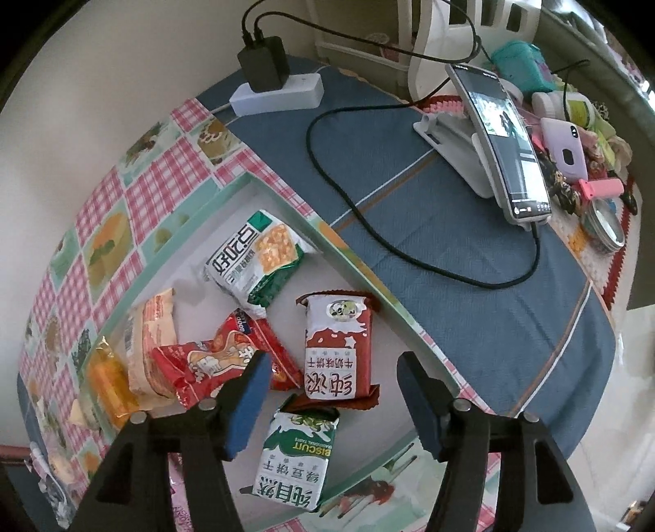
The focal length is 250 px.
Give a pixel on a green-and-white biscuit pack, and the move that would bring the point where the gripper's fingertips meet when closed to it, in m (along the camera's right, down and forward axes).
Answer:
(296, 458), offset (-0.022, 0.064, -0.006)

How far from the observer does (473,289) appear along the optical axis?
17.2 centimetres

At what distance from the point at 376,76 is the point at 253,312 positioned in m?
0.352

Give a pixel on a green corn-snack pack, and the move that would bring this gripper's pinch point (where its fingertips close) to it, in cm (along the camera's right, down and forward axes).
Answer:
(258, 257), offset (-5.1, -5.7, 3.6)

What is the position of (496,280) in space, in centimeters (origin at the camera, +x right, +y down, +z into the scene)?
(13.1, -0.6, 17.1)

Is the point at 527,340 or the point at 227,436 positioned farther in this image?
the point at 527,340

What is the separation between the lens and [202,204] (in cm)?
22.5

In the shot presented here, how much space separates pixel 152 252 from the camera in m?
0.221

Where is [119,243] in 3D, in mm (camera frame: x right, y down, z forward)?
(-274, -58, 235)

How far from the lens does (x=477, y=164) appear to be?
0.627 feet

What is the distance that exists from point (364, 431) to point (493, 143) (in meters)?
0.247

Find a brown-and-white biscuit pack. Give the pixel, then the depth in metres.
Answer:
(337, 348), 0.147 metres

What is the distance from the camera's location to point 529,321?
0.520 feet

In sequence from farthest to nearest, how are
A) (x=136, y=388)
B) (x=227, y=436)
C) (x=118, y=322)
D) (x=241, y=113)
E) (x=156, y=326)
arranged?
(x=241, y=113), (x=118, y=322), (x=156, y=326), (x=136, y=388), (x=227, y=436)

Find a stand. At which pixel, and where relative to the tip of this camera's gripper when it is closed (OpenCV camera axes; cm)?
[460, 151], offset (12.5, -17.2, 7.0)

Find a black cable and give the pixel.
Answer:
(368, 229)

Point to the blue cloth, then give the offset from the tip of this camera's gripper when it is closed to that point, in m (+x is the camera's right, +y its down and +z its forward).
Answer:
[450, 287], offset (0.088, -0.038, 0.046)

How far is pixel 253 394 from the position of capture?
8.7 cm

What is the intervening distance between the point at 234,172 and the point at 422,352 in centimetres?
24.1

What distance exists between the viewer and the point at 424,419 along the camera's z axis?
0.073 metres

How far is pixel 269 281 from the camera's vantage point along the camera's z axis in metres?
0.163

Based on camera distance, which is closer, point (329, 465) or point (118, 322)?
point (329, 465)

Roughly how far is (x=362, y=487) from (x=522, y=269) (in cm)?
21.7
